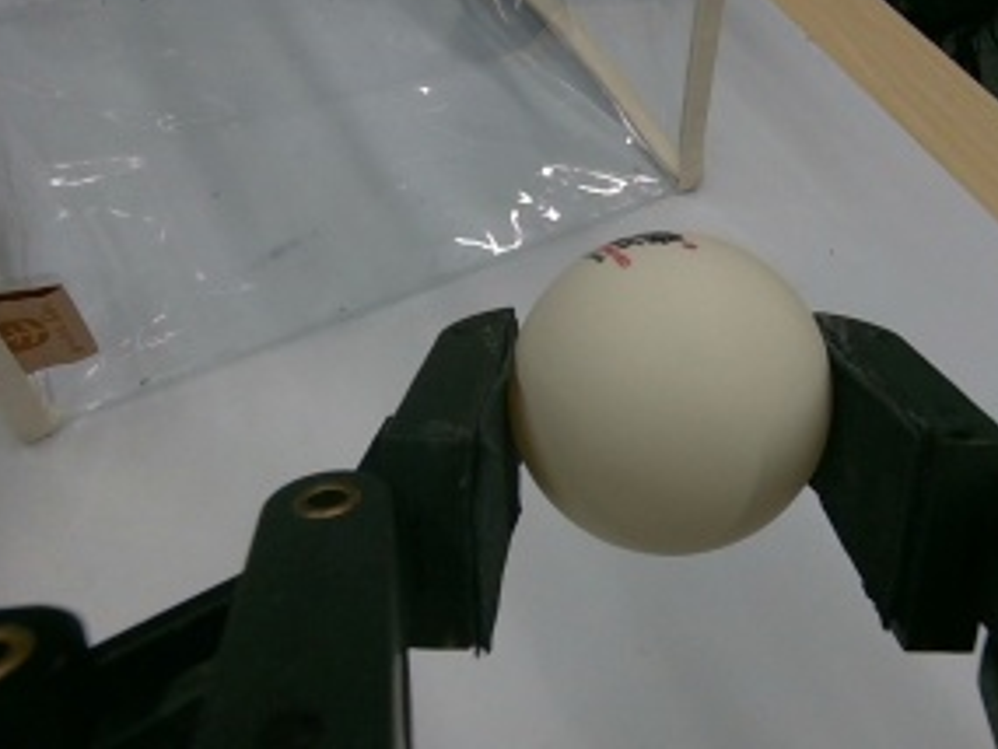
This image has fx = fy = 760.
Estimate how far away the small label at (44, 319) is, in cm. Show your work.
Physical span ≈ 2.1 cm
Endpoints: (9, 344), (73, 301)
Apparent span = √((73 − 9)² + (344 − 301)²) = 77 px
Distance from the camera = focal length × physical span / apparent span = 760 × 2.1 / 77 = 20.7 cm
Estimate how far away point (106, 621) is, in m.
0.199
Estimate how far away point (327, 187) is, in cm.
29.0
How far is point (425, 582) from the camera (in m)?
0.071
